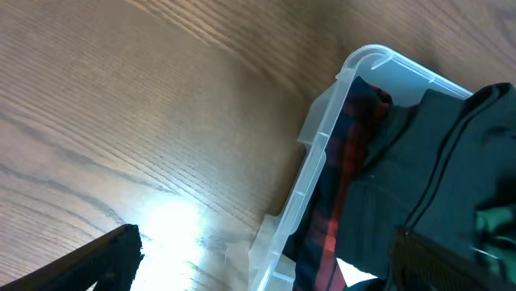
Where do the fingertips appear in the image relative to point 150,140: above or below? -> below
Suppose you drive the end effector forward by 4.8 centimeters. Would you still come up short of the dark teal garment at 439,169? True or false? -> true
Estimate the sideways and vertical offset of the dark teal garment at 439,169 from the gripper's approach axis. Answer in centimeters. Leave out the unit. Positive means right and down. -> 14.7, 3.7
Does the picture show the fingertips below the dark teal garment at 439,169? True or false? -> true
